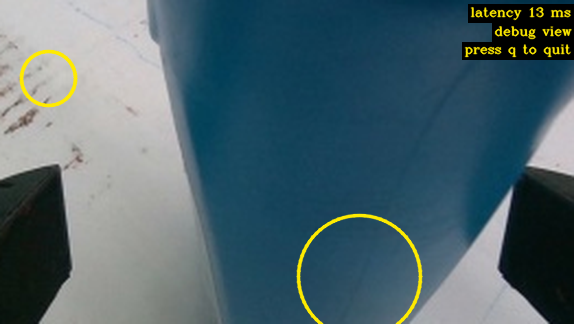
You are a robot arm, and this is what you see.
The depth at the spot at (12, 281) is 7 cm.
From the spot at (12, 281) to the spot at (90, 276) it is 10 cm.
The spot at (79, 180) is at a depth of 19 cm.
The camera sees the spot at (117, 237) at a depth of 17 cm.
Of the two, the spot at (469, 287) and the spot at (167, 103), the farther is the spot at (167, 103).
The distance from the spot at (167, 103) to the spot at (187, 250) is 7 cm.
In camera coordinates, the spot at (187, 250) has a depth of 17 cm.
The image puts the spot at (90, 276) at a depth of 17 cm.
